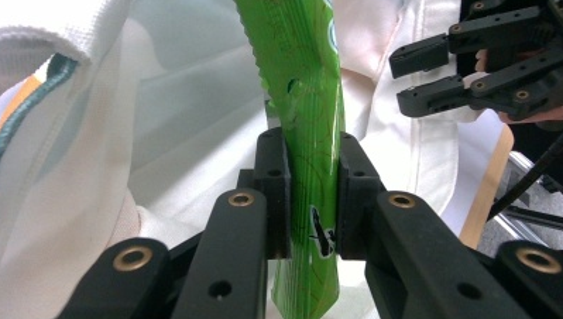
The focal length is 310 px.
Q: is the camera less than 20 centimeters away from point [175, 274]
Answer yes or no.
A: yes
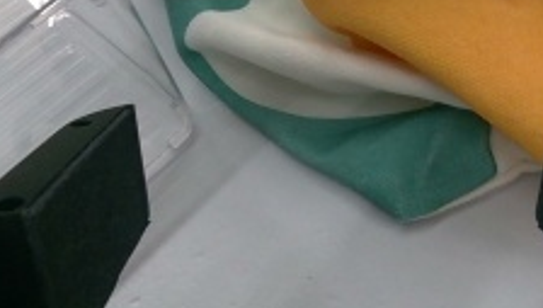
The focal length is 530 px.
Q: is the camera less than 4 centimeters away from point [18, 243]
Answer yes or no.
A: no
